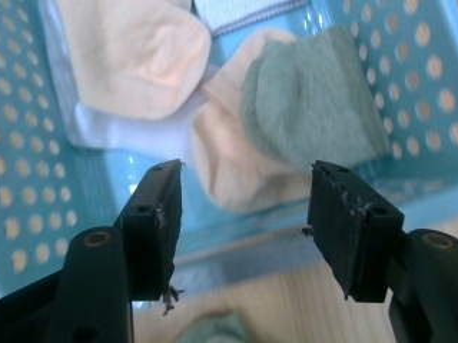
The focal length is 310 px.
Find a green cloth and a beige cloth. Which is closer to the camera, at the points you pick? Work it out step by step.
Green cloth: pixel (311, 117), depth: about 16.8 cm
Beige cloth: pixel (139, 42), depth: about 19.3 cm
Depths: 16.8 < 19.3
Closer to the camera: green cloth
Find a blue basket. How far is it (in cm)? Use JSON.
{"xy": [47, 189], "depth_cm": 17.4}
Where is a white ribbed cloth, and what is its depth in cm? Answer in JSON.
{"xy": [225, 15], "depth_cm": 19.9}
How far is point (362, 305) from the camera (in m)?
0.194
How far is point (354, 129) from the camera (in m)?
0.169
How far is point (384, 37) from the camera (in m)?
0.156
